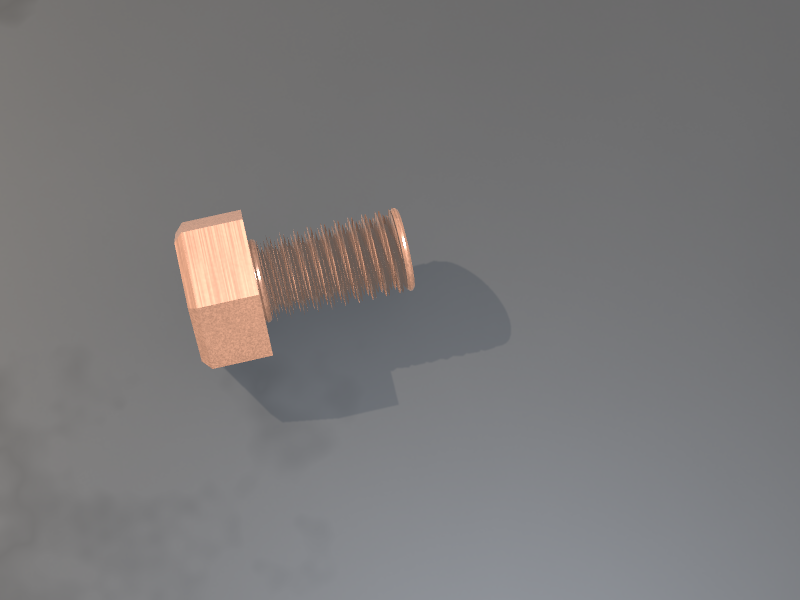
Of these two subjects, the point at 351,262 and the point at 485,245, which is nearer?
the point at 351,262

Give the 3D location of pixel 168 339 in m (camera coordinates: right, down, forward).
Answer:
(-0.054, 0.009, 0.414)

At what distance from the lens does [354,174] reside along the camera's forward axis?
1.402 ft

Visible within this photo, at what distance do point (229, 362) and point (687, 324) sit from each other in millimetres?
107

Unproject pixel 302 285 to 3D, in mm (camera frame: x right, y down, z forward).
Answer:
(-22, -3, 395)

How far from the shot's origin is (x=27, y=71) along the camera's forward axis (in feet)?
1.434

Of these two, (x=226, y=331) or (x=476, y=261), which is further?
(x=476, y=261)

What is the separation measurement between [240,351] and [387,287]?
0.121ft

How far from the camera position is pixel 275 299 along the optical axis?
39.8 centimetres

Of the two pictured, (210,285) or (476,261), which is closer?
(210,285)

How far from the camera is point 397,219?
0.397 m

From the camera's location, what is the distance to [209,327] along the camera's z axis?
387 mm

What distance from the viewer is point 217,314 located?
15.17 inches

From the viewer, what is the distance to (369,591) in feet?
1.291

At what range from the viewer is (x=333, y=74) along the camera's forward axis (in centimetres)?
43.7

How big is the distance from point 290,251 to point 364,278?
0.018 metres

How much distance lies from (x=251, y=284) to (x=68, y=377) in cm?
5.6
